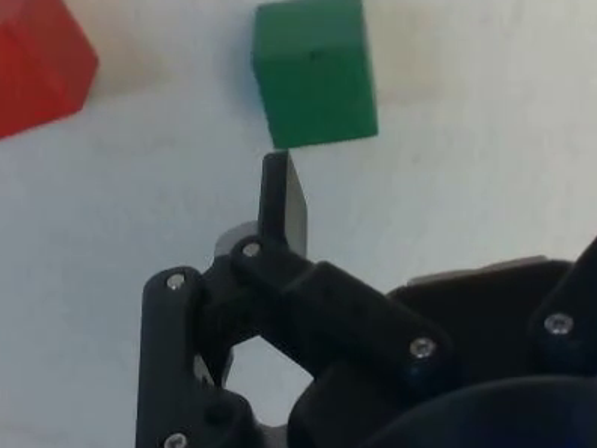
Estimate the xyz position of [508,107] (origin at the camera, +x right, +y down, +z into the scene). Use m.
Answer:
(0.105, -0.058, 0.457)

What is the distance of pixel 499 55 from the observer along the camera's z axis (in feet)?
1.44

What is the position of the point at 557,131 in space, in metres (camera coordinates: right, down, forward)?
(0.131, -0.047, 0.466)

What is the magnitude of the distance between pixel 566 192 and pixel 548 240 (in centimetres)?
3.4

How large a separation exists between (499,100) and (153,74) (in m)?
0.17

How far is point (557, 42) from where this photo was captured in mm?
434

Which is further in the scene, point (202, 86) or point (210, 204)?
point (210, 204)

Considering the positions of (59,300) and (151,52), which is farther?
(59,300)

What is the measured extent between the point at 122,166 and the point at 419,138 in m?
0.16

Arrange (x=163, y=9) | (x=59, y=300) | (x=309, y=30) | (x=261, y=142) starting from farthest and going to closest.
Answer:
(x=59, y=300) → (x=261, y=142) → (x=163, y=9) → (x=309, y=30)

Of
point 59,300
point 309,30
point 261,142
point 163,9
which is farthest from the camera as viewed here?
point 59,300

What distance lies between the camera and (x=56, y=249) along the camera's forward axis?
1.733 feet

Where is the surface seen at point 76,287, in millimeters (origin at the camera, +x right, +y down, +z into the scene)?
(-131, 38, 547)

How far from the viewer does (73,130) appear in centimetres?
47.6

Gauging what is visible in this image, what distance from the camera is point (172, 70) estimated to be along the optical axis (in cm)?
45.0

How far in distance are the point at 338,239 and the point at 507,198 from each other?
0.10m

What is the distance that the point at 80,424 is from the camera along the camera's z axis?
63.1 centimetres

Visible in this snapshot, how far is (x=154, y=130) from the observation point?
1.551 feet

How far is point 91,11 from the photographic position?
433 millimetres

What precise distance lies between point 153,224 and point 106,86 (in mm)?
88

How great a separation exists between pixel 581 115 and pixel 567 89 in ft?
0.06

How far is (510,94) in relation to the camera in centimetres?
45.2
